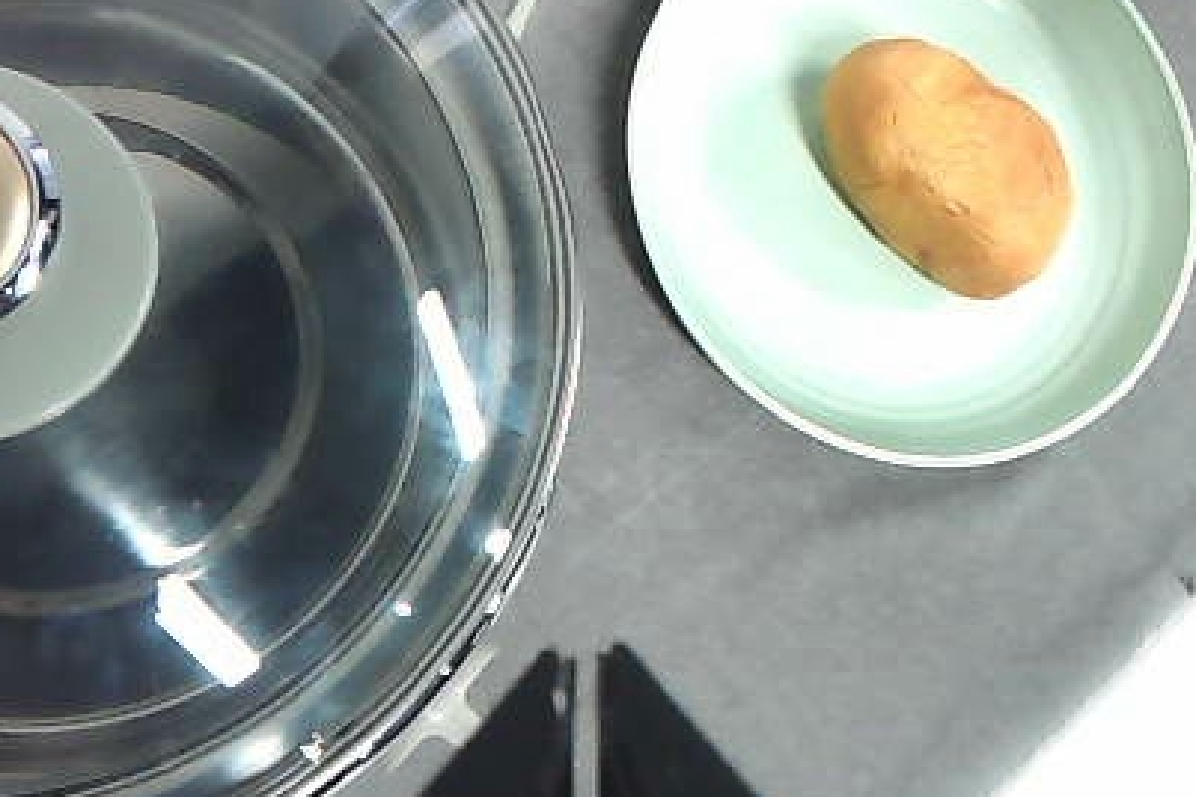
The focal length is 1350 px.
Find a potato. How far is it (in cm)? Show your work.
Location: (944, 162)
Edges: (830, 79), (1054, 247)
Size in pixels = √((1054 − 830)² + (247 − 79)²) = 280 px
True size ≈ 9.1 cm
Distance from the camera = focal length × true size ÷ size in pixels = 1350 × 9.1 ÷ 280 = 43.9 cm
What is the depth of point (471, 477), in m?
0.303
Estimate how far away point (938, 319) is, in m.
0.469
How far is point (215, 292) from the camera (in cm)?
38.4
